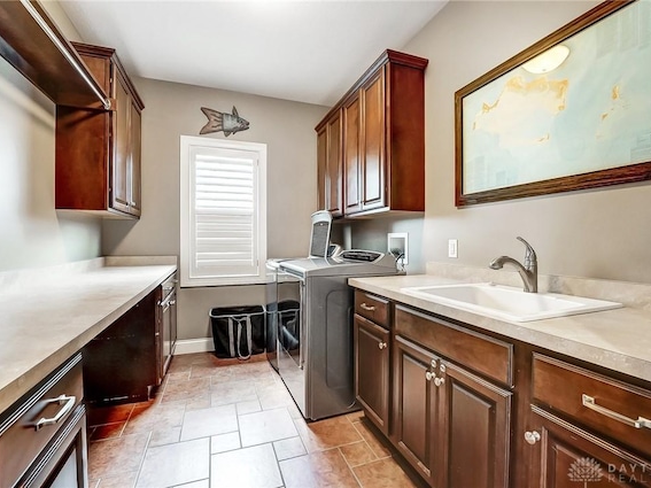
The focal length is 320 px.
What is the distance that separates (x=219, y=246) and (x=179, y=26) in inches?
74.5

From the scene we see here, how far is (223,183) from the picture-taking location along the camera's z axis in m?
3.30

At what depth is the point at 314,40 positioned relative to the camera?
8.16 ft

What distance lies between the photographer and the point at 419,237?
2.33 m

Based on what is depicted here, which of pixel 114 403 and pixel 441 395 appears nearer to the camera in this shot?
pixel 441 395

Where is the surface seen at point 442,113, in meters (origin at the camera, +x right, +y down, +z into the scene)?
(0.79, -0.88, 2.11)

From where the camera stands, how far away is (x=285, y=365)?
2480 millimetres

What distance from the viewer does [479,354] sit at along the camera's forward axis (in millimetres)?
1091

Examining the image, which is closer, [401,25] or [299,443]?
[299,443]

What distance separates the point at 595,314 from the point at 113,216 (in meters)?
3.26

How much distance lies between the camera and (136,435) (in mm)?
1869

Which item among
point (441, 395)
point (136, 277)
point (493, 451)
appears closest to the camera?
point (493, 451)

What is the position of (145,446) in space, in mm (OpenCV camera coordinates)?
(-1007, 1132, 1776)

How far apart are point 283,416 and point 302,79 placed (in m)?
2.92

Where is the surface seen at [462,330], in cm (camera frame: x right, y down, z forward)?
(51, 32, 117)

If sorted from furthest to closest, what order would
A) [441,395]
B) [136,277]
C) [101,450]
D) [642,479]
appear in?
[136,277], [101,450], [441,395], [642,479]

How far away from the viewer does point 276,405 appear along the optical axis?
220 cm

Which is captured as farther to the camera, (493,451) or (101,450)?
(101,450)

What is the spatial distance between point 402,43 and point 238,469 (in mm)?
3068

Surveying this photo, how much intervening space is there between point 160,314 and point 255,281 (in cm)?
117

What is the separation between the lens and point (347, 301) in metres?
2.08

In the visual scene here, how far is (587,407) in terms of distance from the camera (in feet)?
2.52

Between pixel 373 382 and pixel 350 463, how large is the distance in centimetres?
41
